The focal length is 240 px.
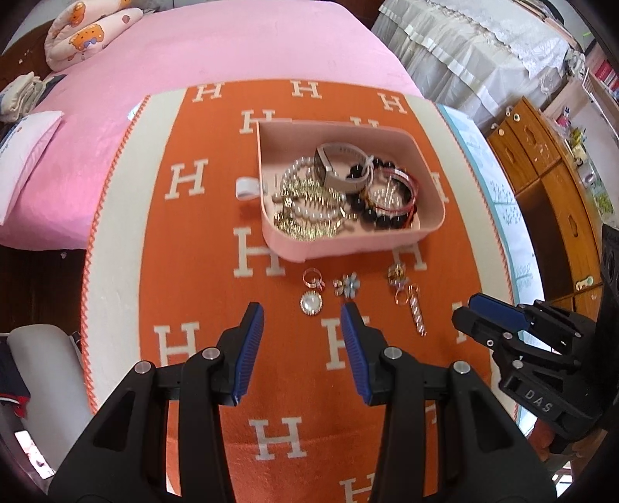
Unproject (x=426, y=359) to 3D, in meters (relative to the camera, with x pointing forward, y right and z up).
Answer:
(0.193, 0.122, -0.115)

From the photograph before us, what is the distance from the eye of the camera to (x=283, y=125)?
21.6 centimetres

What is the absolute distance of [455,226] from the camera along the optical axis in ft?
0.84

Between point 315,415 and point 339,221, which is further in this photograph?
point 339,221

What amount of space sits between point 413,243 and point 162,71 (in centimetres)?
81.4

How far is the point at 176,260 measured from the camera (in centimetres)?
19.7

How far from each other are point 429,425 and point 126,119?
2.609ft

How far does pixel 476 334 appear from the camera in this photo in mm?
122

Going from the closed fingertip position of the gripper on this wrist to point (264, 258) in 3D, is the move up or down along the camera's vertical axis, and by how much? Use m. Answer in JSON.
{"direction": "up", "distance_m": 0.022}

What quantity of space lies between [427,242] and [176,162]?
0.978 ft

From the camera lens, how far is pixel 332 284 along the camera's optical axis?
20.9cm

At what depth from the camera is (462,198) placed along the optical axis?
0.28 m

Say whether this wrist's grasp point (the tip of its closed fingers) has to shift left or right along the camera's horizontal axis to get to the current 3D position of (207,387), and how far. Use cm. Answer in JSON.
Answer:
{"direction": "left", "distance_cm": 3.0}

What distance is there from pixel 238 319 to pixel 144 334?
0.305 ft

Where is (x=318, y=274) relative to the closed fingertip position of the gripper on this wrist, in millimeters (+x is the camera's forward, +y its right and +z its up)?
(81, 14, 7)

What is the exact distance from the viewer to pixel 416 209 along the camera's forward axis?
23.4 centimetres

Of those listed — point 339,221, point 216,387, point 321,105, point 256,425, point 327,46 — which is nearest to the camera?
point 216,387

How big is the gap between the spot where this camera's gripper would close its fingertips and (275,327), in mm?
72

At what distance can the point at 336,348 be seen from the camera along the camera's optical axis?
0.621 feet

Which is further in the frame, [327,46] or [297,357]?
[327,46]

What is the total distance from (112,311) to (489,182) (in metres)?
0.55

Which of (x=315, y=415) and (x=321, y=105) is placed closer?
(x=315, y=415)

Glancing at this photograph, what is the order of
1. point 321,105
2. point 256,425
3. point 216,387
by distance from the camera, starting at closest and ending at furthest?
point 216,387, point 256,425, point 321,105

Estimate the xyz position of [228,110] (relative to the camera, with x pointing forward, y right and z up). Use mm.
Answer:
(275, -102, 181)

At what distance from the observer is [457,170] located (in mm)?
298

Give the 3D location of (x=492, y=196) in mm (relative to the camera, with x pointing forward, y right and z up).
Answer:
(297, 311, 77)
